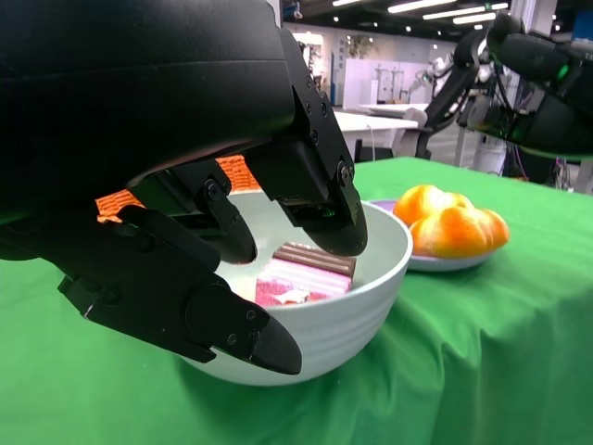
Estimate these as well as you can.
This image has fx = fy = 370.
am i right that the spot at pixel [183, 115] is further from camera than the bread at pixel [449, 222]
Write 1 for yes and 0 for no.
0
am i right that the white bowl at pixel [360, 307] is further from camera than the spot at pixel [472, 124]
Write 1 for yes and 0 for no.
0
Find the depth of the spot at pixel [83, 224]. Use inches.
3.3 in
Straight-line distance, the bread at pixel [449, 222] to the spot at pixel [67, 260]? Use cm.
34.4 cm
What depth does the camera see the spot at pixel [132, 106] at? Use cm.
6.9 cm
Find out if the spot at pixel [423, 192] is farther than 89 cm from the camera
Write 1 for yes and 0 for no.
0
